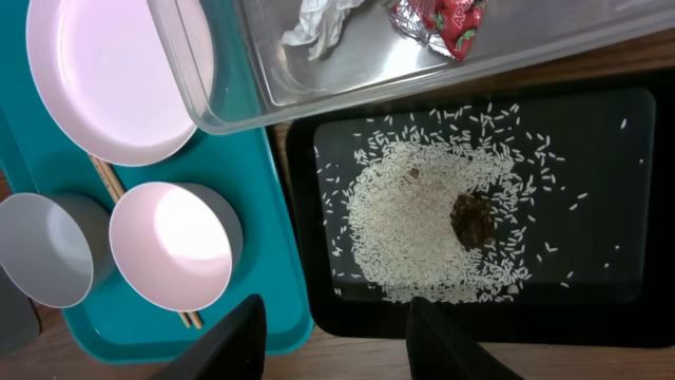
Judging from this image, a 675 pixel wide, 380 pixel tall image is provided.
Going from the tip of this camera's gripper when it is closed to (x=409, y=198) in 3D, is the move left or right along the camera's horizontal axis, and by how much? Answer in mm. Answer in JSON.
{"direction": "right", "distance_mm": 62}

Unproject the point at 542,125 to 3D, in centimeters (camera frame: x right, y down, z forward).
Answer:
(15.4, -4.7, 25.1)

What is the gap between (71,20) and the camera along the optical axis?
30.9 cm

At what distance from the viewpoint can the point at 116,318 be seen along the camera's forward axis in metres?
0.40

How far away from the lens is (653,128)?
0.24 metres

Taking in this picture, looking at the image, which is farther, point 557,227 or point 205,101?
point 557,227

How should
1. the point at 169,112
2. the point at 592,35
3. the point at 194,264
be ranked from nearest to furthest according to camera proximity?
the point at 592,35
the point at 169,112
the point at 194,264

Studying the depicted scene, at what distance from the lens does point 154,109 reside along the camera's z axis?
314 millimetres

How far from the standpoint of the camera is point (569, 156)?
252 mm

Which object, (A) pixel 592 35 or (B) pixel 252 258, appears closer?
(A) pixel 592 35

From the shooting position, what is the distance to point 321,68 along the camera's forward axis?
0.905 ft

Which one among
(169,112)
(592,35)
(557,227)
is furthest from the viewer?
(169,112)

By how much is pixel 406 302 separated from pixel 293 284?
0.11m

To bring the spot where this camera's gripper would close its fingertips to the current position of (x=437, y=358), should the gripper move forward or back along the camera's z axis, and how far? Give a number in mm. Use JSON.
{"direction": "back", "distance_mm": 26}

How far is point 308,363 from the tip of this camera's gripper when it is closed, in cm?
29.8

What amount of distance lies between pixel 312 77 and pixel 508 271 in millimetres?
227

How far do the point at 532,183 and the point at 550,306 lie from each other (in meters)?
0.11

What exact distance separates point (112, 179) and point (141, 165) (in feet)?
0.19

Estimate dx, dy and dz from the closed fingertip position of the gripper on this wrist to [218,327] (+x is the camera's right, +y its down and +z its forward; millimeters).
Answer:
(-25, -5, -22)

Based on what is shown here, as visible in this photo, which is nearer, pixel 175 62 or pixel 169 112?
pixel 175 62

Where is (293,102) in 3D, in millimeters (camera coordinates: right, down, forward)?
(-34, -71, 285)

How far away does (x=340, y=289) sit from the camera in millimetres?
322

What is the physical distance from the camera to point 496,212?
0.27 meters

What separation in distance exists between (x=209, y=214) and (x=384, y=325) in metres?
0.19

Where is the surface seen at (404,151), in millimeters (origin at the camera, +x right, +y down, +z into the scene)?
(57, -30, 278)

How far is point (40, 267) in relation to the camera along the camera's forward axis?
0.36 meters

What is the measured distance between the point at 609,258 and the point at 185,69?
0.33 meters
